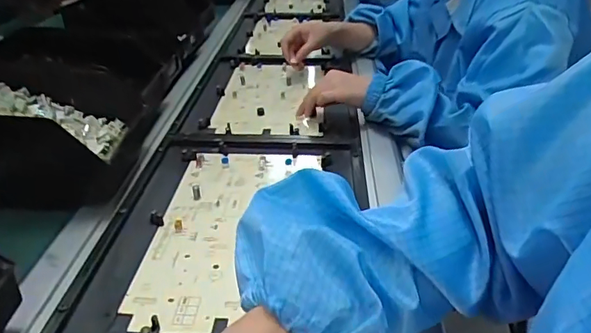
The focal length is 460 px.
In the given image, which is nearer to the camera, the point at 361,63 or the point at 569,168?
the point at 569,168

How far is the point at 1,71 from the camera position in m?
0.564

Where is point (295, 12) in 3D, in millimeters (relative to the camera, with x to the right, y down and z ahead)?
(1, -392, 1184)

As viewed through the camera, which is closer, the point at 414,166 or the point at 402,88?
the point at 414,166

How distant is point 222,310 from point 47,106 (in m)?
0.357

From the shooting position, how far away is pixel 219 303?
409 mm

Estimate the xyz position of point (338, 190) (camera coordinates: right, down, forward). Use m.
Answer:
(0.027, 0.015, 0.296)

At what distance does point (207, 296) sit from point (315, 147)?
27.9 cm

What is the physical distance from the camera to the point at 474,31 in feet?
2.089

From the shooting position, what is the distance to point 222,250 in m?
0.464

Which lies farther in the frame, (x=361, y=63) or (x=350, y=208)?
(x=361, y=63)

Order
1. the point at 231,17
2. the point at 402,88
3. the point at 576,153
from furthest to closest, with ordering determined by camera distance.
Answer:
the point at 231,17 > the point at 402,88 > the point at 576,153

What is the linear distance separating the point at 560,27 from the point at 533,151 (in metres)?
0.416

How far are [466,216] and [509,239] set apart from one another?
4.3 cm

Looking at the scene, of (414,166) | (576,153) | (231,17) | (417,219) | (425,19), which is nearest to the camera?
(576,153)

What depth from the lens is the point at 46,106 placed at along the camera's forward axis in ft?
1.875

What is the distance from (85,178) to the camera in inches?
19.32

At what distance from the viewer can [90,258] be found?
1.464 ft

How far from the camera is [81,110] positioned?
1.924ft

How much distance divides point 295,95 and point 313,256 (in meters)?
0.532

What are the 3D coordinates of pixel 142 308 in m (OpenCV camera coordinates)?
(-0.132, 0.122, 0.402)

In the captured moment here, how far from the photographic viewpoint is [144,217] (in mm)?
500
